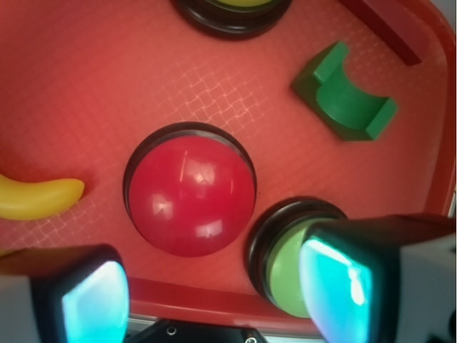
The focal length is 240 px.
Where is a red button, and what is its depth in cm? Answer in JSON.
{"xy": [191, 196], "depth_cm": 12.6}
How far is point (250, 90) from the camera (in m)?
0.159
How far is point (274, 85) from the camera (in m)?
0.161
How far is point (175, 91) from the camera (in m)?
0.152
